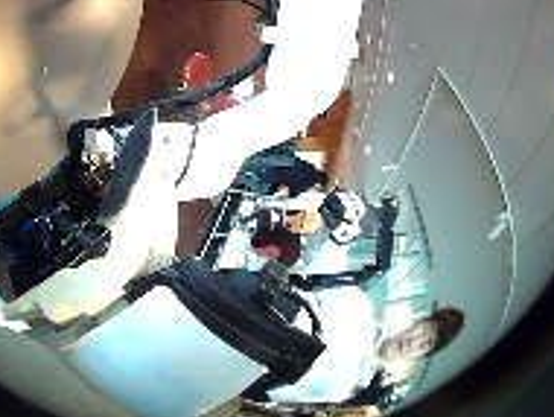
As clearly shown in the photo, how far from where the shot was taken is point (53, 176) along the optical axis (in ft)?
1.209

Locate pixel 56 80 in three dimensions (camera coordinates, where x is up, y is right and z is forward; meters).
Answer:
(0.154, -0.388, 0.233)

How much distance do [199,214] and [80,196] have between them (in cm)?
284.1

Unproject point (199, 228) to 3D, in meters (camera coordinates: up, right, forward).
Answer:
(-0.350, -1.043, 3.367)

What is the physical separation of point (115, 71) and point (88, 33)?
0.115m

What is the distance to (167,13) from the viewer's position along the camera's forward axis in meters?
1.161

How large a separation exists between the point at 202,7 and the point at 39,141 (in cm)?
242.7

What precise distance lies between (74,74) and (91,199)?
0.313 metres

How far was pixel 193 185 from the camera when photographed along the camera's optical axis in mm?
288

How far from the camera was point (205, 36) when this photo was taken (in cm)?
185.8

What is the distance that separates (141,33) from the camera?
1025mm

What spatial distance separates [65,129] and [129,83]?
4.069ft

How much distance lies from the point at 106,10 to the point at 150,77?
1.367 metres

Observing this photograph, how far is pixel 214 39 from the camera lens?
207.9 centimetres

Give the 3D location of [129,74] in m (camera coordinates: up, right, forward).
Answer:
(0.784, -1.016, 1.121)

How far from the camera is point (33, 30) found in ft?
0.459

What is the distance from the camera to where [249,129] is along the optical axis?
27.3 cm

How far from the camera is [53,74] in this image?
222 millimetres
